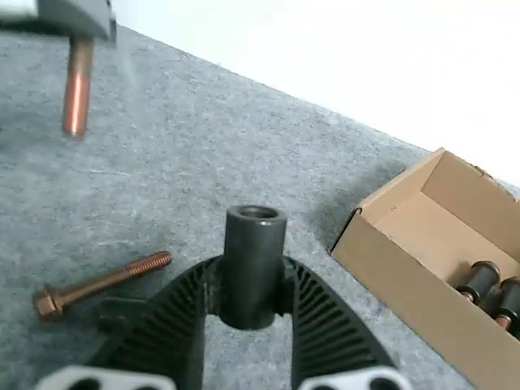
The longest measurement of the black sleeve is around 0.038 m.
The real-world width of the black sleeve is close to 0.020 m.
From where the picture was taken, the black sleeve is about 0.106 m away.
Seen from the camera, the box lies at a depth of 0.228 m.
